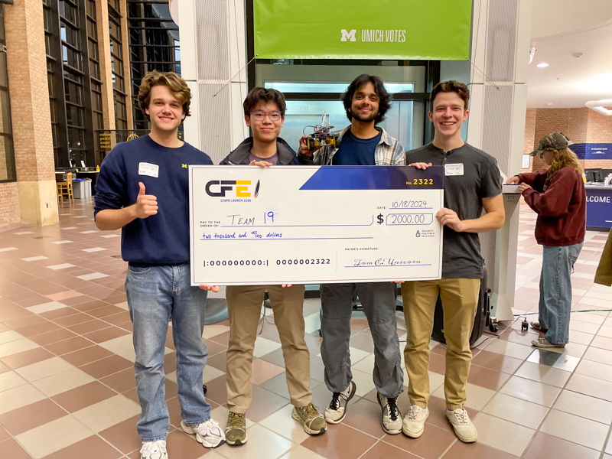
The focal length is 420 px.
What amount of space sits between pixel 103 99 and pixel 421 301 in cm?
2093

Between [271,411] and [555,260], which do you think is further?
[555,260]

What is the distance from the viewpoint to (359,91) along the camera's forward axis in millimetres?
1997

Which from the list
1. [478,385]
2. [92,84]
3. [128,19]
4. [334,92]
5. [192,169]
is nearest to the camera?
[192,169]

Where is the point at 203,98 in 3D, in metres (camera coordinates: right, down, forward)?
(-0.91, -1.17, 3.72)

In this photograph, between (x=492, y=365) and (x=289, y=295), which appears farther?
(x=492, y=365)

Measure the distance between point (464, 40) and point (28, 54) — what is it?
10.0 metres

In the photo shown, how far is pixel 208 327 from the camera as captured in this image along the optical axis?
12.1 ft

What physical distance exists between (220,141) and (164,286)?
2216 mm

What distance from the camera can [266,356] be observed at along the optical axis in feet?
10.1

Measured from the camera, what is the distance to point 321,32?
3.53 metres

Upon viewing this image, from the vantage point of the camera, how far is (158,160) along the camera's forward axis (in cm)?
181

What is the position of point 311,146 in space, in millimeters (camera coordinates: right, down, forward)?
(29, -419, 2100)

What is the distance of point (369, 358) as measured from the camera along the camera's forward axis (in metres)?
3.04

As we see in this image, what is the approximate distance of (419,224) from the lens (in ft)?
6.62

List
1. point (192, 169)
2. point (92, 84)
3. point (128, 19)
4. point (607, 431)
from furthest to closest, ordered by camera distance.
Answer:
point (128, 19) > point (92, 84) > point (607, 431) > point (192, 169)

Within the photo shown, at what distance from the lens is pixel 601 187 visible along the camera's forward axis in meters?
9.13

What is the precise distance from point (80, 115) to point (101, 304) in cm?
1636

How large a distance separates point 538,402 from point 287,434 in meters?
1.49

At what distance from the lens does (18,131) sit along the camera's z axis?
32.0 feet

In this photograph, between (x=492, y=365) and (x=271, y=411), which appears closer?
(x=271, y=411)

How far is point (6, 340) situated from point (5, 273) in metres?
2.65

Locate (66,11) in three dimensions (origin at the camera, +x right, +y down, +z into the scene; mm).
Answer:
(-9602, -8742, 16703)
